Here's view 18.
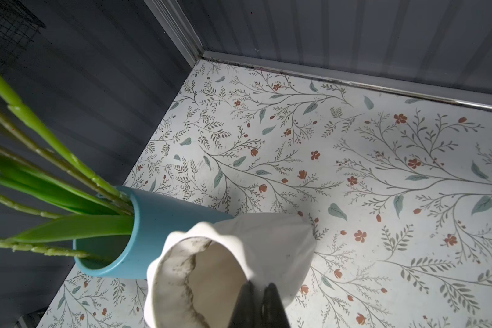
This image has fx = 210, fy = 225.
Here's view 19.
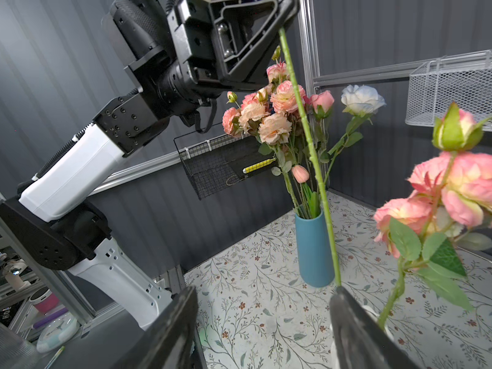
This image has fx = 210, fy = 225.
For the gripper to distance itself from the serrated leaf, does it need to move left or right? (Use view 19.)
Left
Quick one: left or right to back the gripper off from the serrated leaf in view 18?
Left
